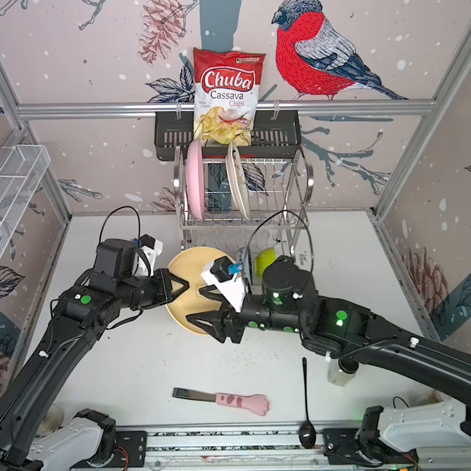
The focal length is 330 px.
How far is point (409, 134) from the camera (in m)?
1.04
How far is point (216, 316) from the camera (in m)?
0.54
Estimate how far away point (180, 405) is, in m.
0.83
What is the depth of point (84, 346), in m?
0.49
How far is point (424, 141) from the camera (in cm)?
101.6
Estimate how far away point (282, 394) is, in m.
0.82
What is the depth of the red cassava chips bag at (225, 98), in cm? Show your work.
Physical span ≈ 16.9 cm
Edge pixels: (193, 95), (257, 101)
Apparent span = √((257 - 193)² + (101 - 95)²) = 64 px
Depth = focal length · physical span / apparent span = 330 · 16.9 / 64 = 87.1 cm
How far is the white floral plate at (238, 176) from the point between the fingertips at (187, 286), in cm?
34.1
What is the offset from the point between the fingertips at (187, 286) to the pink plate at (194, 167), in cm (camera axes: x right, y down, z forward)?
1.8, -26.1, -1.8
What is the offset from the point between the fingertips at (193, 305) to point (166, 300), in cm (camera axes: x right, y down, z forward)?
-5.1, -0.9, 0.0
